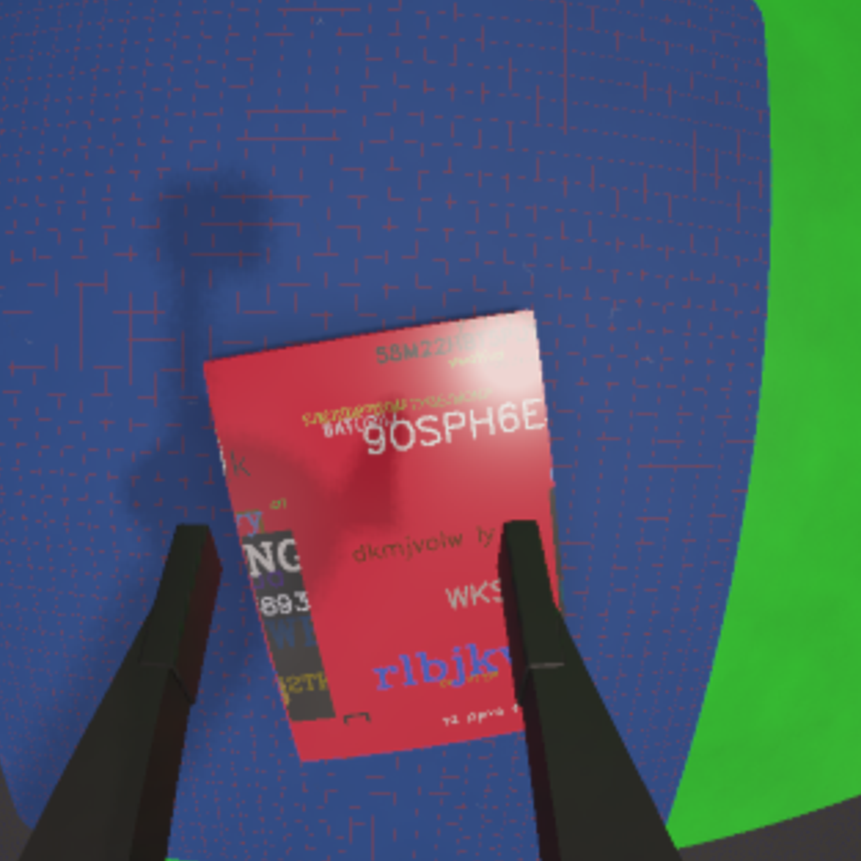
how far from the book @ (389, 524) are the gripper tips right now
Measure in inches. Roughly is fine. 4 inches
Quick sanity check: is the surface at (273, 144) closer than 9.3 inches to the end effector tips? yes
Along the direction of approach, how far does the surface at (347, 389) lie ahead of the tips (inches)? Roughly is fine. 4 inches
